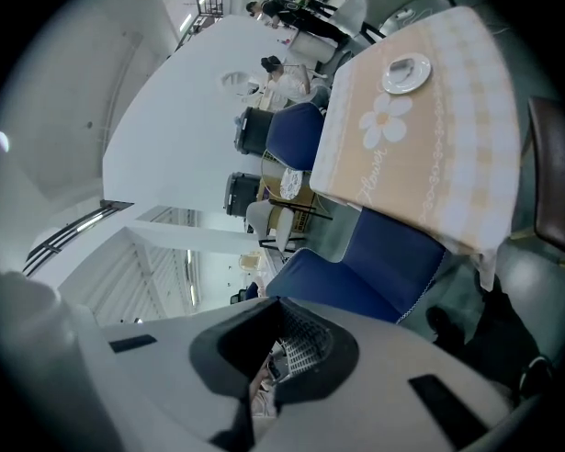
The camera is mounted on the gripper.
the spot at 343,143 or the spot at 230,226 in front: spot at 343,143
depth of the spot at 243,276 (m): 4.95
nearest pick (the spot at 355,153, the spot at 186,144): spot at 355,153
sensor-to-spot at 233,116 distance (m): 1.80
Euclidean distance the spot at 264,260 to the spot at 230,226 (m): 3.04
